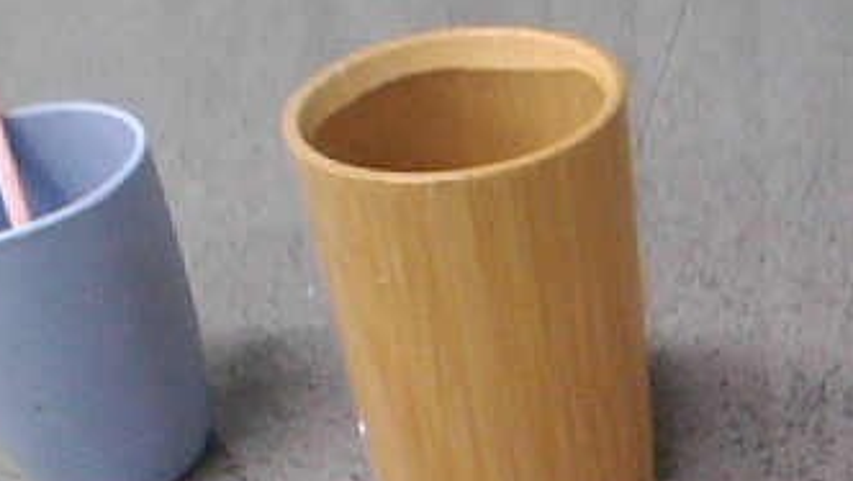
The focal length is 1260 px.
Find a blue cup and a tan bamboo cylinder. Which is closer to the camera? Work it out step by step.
Blue cup: at (57, 320), depth ≈ 33.9 cm
Tan bamboo cylinder: at (463, 294), depth ≈ 28.5 cm
Depths: 28.5 < 33.9
Closer: tan bamboo cylinder
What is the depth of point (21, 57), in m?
0.703
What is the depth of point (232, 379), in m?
0.439
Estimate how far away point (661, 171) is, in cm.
52.6
